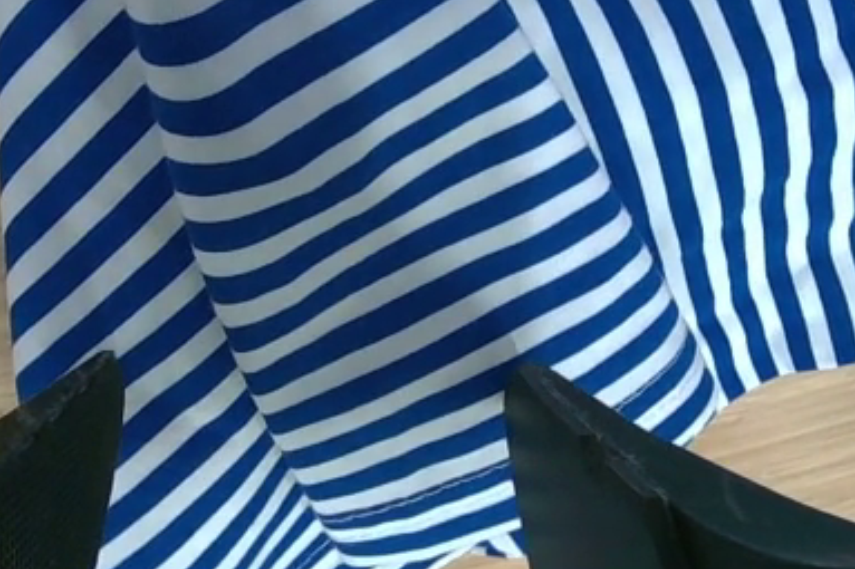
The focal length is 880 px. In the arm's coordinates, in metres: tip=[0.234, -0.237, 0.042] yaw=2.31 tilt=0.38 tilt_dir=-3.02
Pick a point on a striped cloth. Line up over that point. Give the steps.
Striped cloth: pixel (434, 56)
Spot straight below the gripper: (317, 370)
Offset right in the picture: about 0.018 m
Offset up in the picture: about 0.054 m
Picture right, in the arm's axes = (cos(yaw), sin(yaw)) = (cos(2.31), sin(2.31)) = (-0.674, 0.739)
Picture up, in the arm's axes = (-sin(yaw), cos(yaw)) = (-0.739, -0.674)
Move = offset right * picture right + offset up * picture up = 0.018 * (-0.674, 0.739) + 0.054 * (-0.739, -0.674) = (-0.052, -0.023) m
Goal = tip + move = (0.234, -0.237) + (-0.052, -0.023) = (0.182, -0.260) m
Length of the move = sqrt((-0.052)^2 + (-0.023)^2) = 0.057 m
Lined up before the move (within 0.02 m)? 0.057 >= 0.02, so no
